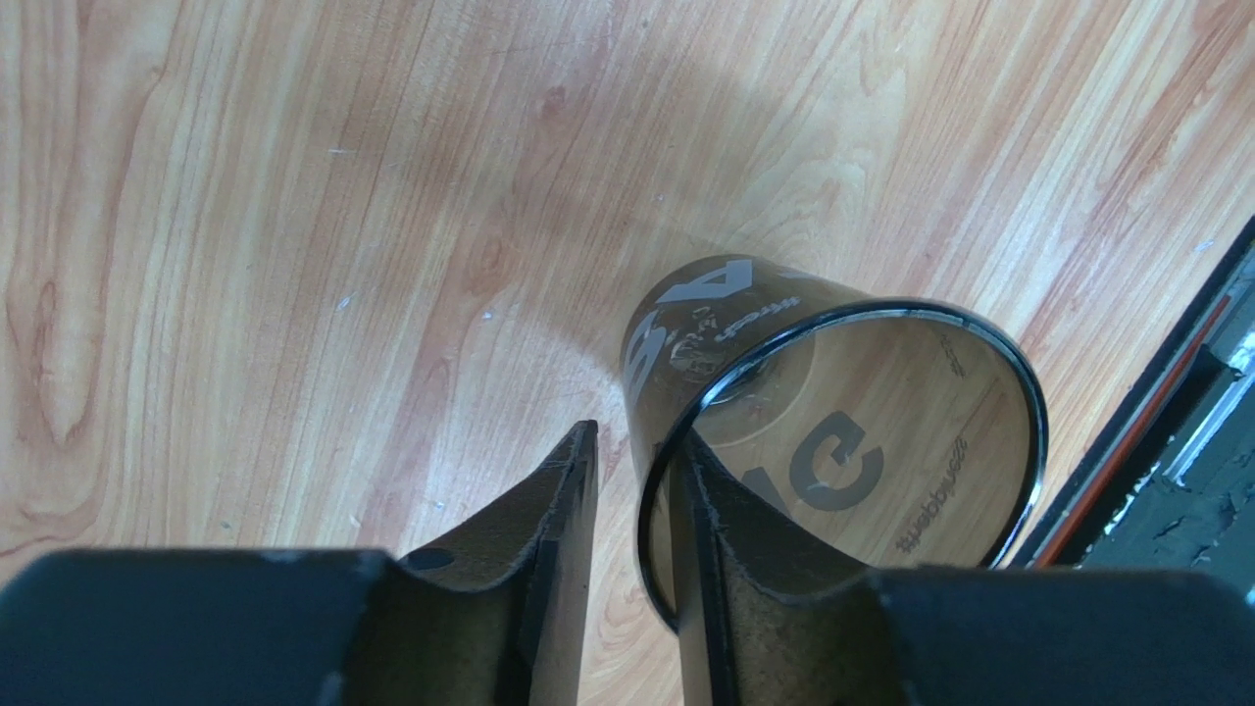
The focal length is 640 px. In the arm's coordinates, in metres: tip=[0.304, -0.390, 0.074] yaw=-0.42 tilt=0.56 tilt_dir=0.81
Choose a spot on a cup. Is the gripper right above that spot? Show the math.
Cup: pixel (826, 427)
Where the gripper would land: (596, 354)
Gap right in the image ≈ 0.063 m
Gap up in the image ≈ -0.014 m
Image right, in the arm's axes = (cos(yaw), sin(yaw)) = (cos(-0.42), sin(-0.42)) = (0.913, -0.408)
Image up, in the arm's axes = (-sin(yaw), cos(yaw)) = (0.408, 0.913)
Move = gap right × image right + gap up × image up = 0.063 × (0.913, -0.408) + (-0.014) × (0.408, 0.913) = (0.052, -0.038) m
New position = tip + move = (0.304, -0.390) + (0.052, -0.038) = (0.356, -0.428) m
Length of the move = √(0.052² + (-0.038)²) = 0.064 m
Lined up (within 0.02 m)? 0.064 ≥ 0.02, so no
